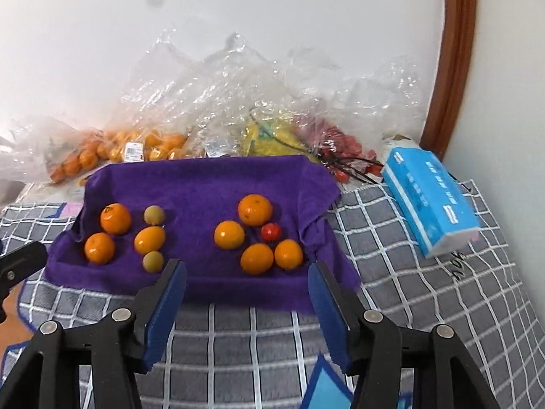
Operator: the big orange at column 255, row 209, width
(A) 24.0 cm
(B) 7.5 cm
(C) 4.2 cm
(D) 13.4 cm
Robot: C
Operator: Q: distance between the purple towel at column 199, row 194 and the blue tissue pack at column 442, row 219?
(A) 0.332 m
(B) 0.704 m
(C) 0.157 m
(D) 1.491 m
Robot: A
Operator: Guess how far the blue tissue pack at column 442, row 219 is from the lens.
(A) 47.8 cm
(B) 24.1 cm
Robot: B
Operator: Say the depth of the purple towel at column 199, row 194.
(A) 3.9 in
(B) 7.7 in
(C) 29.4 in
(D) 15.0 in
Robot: D
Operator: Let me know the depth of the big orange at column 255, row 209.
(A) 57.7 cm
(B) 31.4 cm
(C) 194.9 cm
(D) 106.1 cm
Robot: B
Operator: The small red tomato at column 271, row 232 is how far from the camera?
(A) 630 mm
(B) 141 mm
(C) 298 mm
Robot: C
